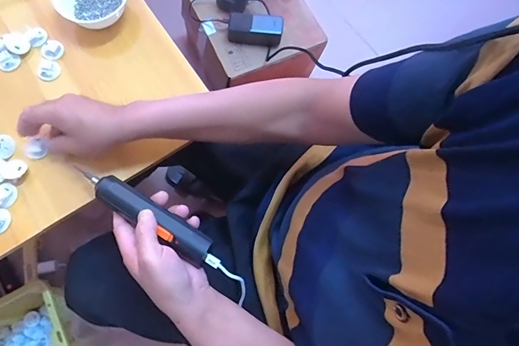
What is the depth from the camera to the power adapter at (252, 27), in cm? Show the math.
Edge pixels: (228, 26), (283, 32)
Real size parallel to the image plane ≈ 13.4 cm
Apparent size = √((283 - 228)² + (32 - 26)²) = 55 px
Focal length ≈ 340 px
Depth = focal length × real size / apparent size = 340 × 13.4 / 55 = 82.8 cm
